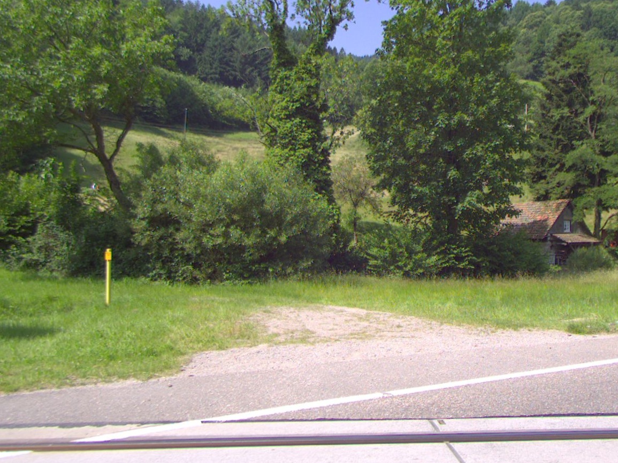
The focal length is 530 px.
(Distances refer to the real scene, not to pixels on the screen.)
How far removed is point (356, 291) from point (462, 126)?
1470cm

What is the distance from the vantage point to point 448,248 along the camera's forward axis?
91.1 ft

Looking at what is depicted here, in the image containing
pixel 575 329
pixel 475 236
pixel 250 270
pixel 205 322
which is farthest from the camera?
pixel 475 236

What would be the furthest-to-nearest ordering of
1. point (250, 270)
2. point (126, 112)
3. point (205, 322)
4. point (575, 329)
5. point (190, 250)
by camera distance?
1. point (126, 112)
2. point (190, 250)
3. point (250, 270)
4. point (205, 322)
5. point (575, 329)

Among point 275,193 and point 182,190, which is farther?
point 182,190

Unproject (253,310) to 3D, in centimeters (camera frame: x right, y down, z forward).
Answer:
(-114, 159, 1111)

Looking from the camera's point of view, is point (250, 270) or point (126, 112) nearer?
point (250, 270)

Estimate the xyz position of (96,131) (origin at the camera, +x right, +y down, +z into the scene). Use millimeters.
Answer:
(-8924, -4065, 23198)

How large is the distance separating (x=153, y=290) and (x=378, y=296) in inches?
271

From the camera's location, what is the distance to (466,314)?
31.5 ft

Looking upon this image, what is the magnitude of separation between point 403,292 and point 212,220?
7093mm

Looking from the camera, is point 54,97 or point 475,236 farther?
point 475,236

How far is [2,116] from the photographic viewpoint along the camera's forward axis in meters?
19.5

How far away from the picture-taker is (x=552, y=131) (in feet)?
171

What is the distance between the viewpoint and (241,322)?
29.8 feet

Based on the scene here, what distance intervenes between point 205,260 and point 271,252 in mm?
2864

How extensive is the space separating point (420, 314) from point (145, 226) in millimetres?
16146

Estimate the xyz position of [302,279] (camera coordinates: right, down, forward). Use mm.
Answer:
(-194, 1567, 17835)

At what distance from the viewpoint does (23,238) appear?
87.0 ft

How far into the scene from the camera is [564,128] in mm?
52630

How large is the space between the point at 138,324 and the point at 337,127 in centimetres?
2095

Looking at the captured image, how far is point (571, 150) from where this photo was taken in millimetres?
47607

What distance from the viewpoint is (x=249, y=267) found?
1952 centimetres
